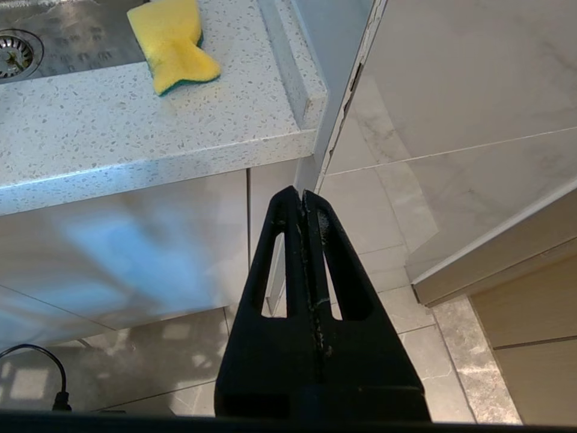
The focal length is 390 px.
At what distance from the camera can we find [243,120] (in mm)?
318

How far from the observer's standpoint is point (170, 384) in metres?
0.953

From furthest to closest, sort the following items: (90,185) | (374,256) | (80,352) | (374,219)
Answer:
(80,352), (374,256), (374,219), (90,185)

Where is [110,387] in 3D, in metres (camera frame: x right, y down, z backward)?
(-0.447, 0.431, -0.937)

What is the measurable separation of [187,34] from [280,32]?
0.270ft

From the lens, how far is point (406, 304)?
3.511ft

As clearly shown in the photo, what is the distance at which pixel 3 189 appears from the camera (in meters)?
0.288

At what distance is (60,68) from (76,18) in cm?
10.6

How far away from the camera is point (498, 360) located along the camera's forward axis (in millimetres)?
1010

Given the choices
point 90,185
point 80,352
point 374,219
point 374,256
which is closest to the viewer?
point 90,185

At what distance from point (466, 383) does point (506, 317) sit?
0.210m

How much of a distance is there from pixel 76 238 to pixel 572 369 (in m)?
0.924

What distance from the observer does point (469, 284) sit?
879 millimetres

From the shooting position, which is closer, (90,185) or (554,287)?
(90,185)

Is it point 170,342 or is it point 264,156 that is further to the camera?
point 170,342

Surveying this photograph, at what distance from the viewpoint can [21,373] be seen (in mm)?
929

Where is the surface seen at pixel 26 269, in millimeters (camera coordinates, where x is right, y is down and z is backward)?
(-342, 69, -480)

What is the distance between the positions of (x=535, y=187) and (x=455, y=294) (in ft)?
1.423

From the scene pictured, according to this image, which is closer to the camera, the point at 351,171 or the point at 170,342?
the point at 351,171

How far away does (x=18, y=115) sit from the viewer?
1.003 ft

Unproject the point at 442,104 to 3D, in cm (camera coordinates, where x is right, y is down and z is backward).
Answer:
(12.2, -8.9, -31.6)

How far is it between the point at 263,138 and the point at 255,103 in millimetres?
35

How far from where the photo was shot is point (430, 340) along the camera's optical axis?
3.405 feet
